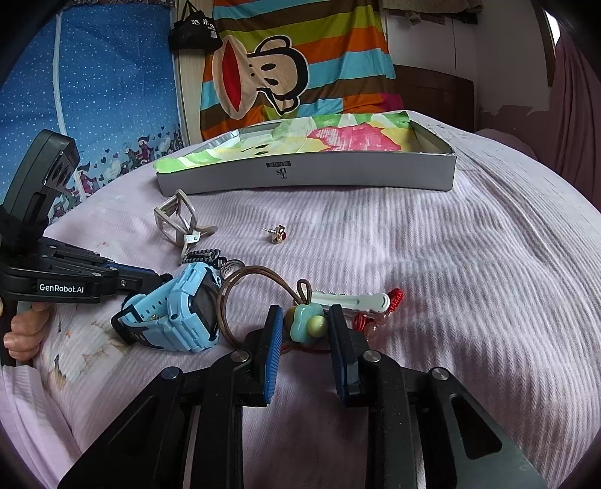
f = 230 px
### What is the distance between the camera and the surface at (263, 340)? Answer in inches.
3.4

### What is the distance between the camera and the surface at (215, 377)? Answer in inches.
2.5

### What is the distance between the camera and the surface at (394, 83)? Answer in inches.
45.0

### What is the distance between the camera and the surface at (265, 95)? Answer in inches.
46.7

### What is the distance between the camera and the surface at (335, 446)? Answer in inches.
2.7

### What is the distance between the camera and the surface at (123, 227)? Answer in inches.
8.2

